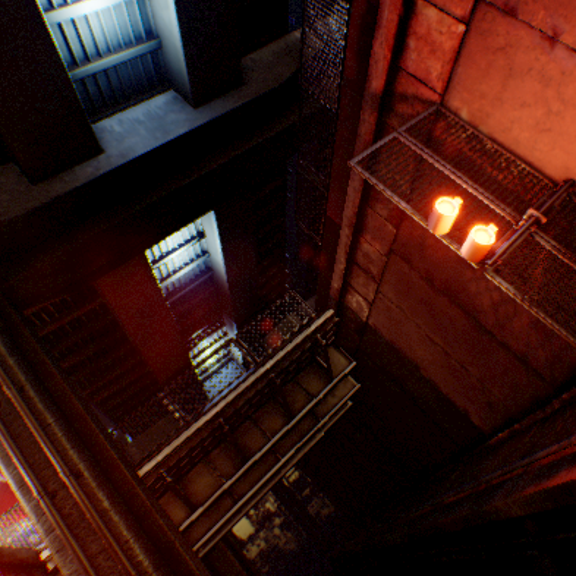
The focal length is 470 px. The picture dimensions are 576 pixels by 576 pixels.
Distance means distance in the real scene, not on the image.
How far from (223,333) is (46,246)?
2052 cm

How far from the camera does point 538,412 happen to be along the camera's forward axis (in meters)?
9.98

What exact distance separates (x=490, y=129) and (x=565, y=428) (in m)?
5.29

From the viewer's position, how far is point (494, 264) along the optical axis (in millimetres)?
5697

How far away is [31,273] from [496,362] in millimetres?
13033

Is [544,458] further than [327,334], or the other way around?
[327,334]

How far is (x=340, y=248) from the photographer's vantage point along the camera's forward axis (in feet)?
40.8

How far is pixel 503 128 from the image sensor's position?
6549mm

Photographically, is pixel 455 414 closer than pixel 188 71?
Yes

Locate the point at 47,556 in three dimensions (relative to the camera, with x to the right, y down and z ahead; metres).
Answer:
(-5.48, 6.18, 12.32)

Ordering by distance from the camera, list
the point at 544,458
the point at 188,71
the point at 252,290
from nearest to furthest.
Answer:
the point at 544,458 < the point at 188,71 < the point at 252,290

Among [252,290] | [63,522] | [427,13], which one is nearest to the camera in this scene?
[427,13]

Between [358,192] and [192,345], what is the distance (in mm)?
24326

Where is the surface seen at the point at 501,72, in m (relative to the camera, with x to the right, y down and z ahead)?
(3.01, -3.03, 6.04)

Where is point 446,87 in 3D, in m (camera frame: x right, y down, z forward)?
(2.51, -3.18, 6.93)

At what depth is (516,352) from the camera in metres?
9.55

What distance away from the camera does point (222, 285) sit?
91.1 ft

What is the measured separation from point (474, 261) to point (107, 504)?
9.35 meters

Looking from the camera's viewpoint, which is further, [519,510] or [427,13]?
[519,510]

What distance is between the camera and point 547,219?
5.94 meters

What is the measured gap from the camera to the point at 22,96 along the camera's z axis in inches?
484

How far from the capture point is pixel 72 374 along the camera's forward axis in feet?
85.9

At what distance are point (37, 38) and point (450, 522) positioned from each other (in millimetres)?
14917
